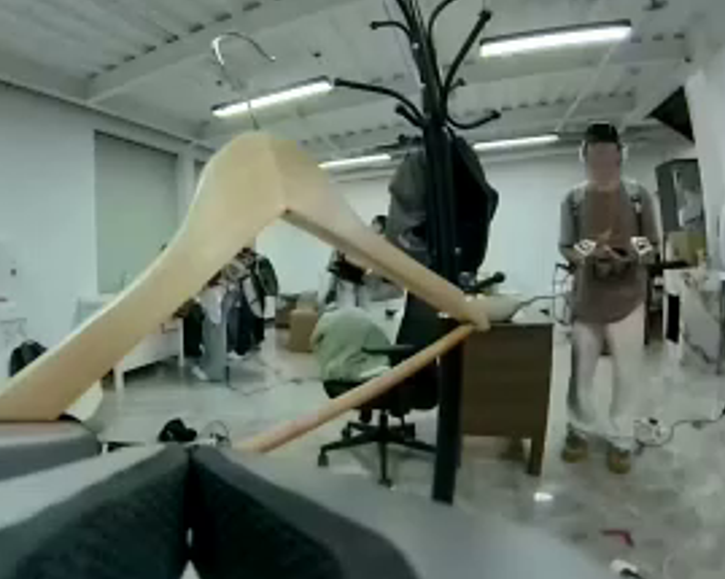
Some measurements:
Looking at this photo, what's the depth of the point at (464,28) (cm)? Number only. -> 330.5
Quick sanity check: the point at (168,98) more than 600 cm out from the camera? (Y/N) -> N
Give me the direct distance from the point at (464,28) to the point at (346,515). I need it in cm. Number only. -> 404.6
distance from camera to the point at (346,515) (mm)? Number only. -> 78
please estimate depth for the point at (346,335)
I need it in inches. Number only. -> 91.7
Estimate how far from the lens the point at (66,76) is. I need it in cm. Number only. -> 263.1
